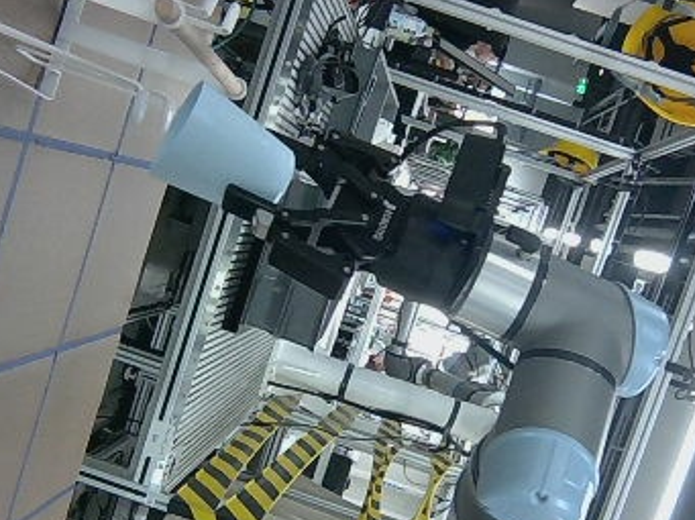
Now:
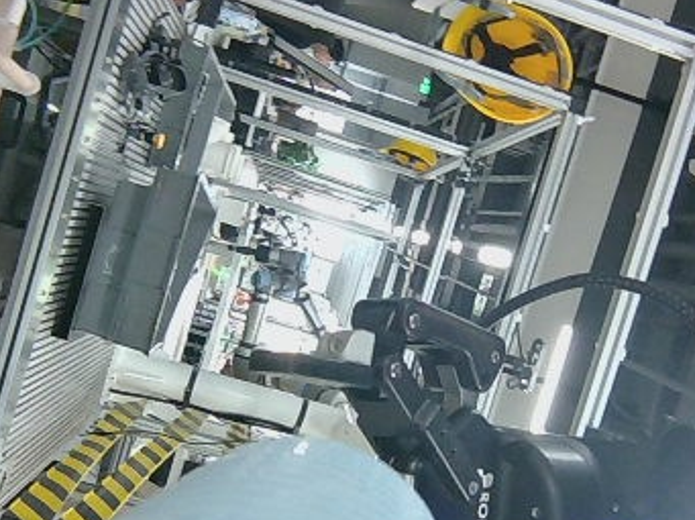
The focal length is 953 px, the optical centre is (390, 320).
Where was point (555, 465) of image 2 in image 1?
moved
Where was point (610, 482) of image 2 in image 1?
moved
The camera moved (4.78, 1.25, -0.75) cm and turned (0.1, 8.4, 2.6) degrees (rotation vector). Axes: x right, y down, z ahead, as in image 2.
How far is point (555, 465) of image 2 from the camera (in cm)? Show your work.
Same point in image 1: it moved, so can't triangulate
Estimated depth ≈ 36.2 cm
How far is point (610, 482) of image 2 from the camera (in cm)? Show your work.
Same point in image 1: it moved, so can't triangulate
Estimated depth ≈ 37.2 cm
